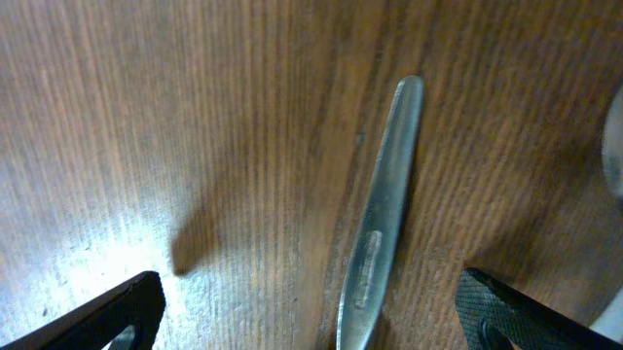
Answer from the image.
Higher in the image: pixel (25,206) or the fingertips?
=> pixel (25,206)
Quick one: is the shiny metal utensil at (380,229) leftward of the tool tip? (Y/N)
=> N
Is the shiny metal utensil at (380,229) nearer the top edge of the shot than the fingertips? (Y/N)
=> Y
